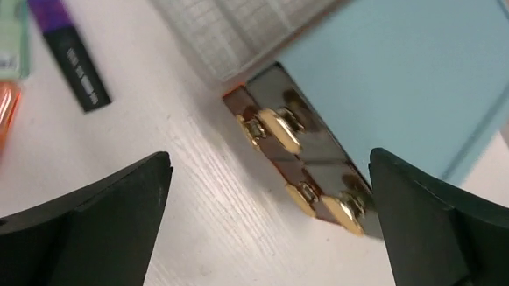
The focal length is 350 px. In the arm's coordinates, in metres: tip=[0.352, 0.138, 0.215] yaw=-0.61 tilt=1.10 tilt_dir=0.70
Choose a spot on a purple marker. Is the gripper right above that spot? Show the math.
Purple marker: at (61, 35)
Going straight down, the gripper lands at: (183, 165)
Error right in the picture ≈ -0.105 m
Error up in the picture ≈ 0.105 m
Picture right, in the arm's axes = (cos(yaw), sin(yaw)) = (cos(-0.61), sin(-0.61)) = (0.820, -0.573)
Picture up, in the arm's axes = (-sin(yaw), cos(yaw)) = (0.573, 0.820)
Move = error right × picture right + error up × picture up = -0.105 × (0.820, -0.573) + 0.105 × (0.573, 0.820) = (-0.026, 0.146) m
New position = tip + move = (0.352, 0.138) + (-0.026, 0.146) = (0.326, 0.284) m
Distance to move = √((-0.026)² + 0.146²) = 0.148 m
Lined up (within 0.02 m)? 0.148 ≥ 0.02, so no
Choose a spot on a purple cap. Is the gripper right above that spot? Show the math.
Purple cap: at (49, 11)
Going straight down, the gripper lands at: (183, 165)
Error right in the picture ≈ -0.115 m
Error up in the picture ≈ 0.123 m
Picture right, in the arm's axes = (cos(yaw), sin(yaw)) = (cos(-0.61), sin(-0.61)) = (0.820, -0.573)
Picture up, in the arm's axes = (-sin(yaw), cos(yaw)) = (0.573, 0.820)
Move = error right × picture right + error up × picture up = -0.115 × (0.820, -0.573) + 0.123 × (0.573, 0.820) = (-0.024, 0.167) m
New position = tip + move = (0.352, 0.138) + (-0.024, 0.167) = (0.328, 0.305) m
Distance to move = √((-0.024)² + 0.167²) = 0.169 m
Lined up (within 0.02 m)? 0.169 ≥ 0.02, so no
